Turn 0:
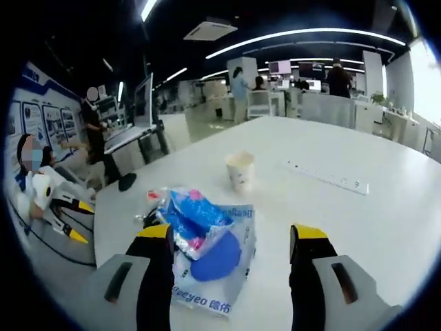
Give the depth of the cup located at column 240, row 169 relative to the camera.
The estimated depth of the cup located at column 240, row 169 from the camera is 31.0 centimetres.
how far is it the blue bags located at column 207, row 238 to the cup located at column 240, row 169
A straight line from the blue bags located at column 207, row 238 to the cup located at column 240, row 169 would be 16.1 centimetres long.
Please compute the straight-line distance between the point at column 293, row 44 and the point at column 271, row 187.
The distance from the point at column 293, row 44 to the point at column 271, row 187 is 538.5 centimetres.
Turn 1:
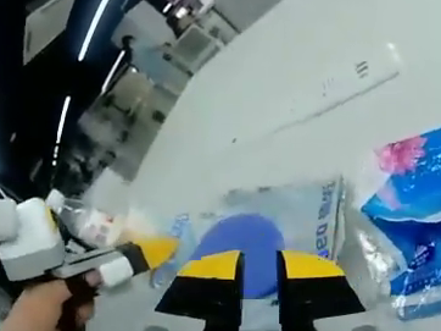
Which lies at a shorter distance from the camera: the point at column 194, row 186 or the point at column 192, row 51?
Of the point at column 192, row 51 and the point at column 194, row 186, the one nearer the lens is the point at column 194, row 186.
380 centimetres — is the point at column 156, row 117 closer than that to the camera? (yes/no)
no
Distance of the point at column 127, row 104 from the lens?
From where the picture was taken, the point at column 127, row 104 is about 499.0 centimetres away.
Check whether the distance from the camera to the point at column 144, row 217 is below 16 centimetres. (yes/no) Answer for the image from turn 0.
no
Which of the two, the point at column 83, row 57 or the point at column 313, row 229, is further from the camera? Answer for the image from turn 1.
Between the point at column 83, row 57 and the point at column 313, row 229, the greater distance from the camera belongs to the point at column 83, row 57.
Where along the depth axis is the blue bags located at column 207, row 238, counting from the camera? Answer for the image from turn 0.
From the lens, the blue bags located at column 207, row 238 is about 19.7 centimetres away.
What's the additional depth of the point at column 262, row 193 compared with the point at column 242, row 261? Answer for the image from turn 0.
The range offset of the point at column 262, row 193 beyond the point at column 242, row 261 is 15.2 centimetres.
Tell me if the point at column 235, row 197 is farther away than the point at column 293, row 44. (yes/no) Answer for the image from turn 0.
no
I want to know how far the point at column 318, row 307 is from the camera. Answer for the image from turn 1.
The point at column 318, row 307 has a depth from the camera of 6.8 centimetres.
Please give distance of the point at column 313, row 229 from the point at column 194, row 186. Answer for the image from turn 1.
The actual distance between the point at column 313, row 229 and the point at column 194, row 186 is close to 24.9 centimetres.
